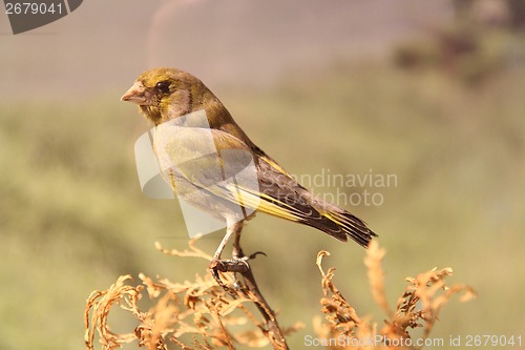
Q: If I drew a straight line from the bird at (230, 160) to pixel (5, 274), how long would it be? [centimeters] Answer in a sentence.
A: Measured in 3D, the distance from the bird at (230, 160) to pixel (5, 274) is 16.4 cm.
Q: How far is the bird at (230, 160) from me, looking through this camera? [centimeters] Answer in a sentence.
A: The distance from the camera to the bird at (230, 160) is 43.7 cm.
Q: Depth estimate for pixel (5, 274), please. [centimeters] Tell me briefly.
A: The distance between the lens and pixel (5, 274) is 50.5 cm.
Q: Estimate how far from the lens pixel (161, 225) is. [centimeters] Answer in a sentence.
A: As far as I can tell, pixel (161, 225) is 52.9 cm from the camera.
Q: distance between pixel (102, 246) and pixel (161, 225)? [centimeters] Tell me briefly.
A: The distance from pixel (102, 246) to pixel (161, 225) is 3.8 cm.
